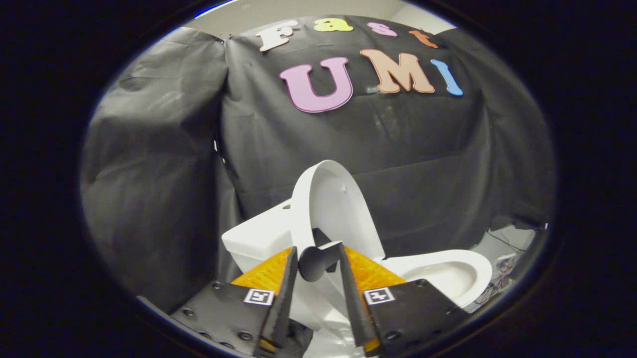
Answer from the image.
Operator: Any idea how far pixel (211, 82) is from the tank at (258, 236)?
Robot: They're about 73.8 centimeters apart.
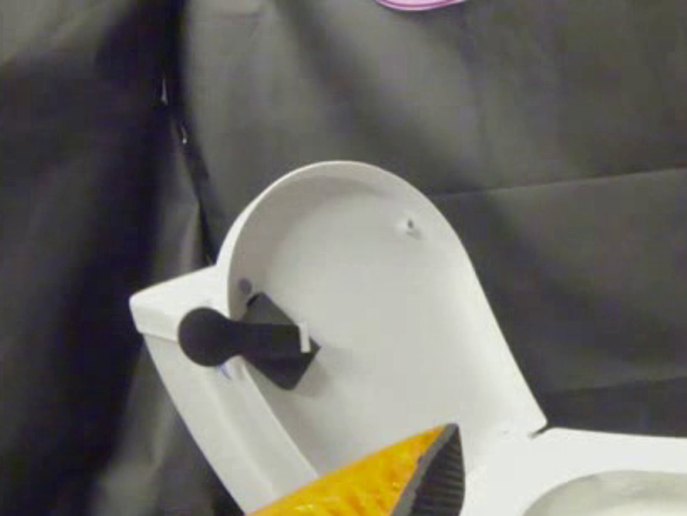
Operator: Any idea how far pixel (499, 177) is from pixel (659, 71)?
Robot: They're about 28.0 centimeters apart.
